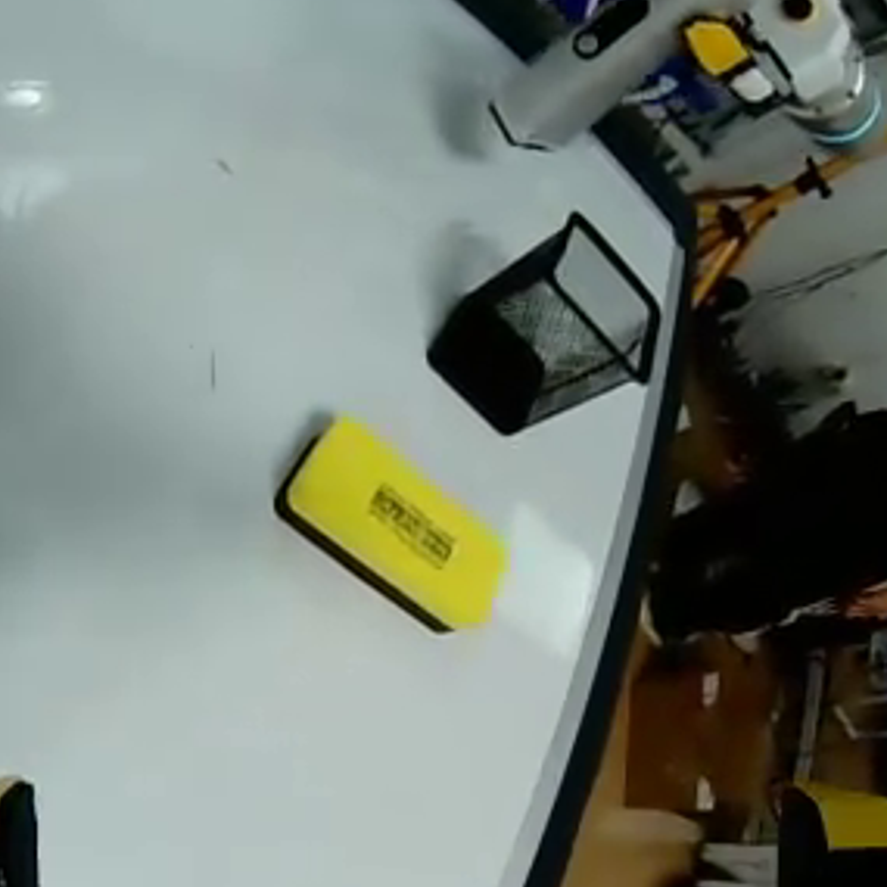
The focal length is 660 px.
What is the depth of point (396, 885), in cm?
26.7
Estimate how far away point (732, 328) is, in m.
2.50
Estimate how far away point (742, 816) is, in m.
1.80
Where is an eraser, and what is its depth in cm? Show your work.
Location: (393, 521)
Edge pixels: (302, 456), (494, 599)
Span in pixels = sqrt((494 - 302)^2 + (599 - 456)^2) = 239 px
True span: about 11.2 cm
Distance from the camera = focal length * true span / span in pixels = 660 * 11.2 / 239 = 30.9 cm
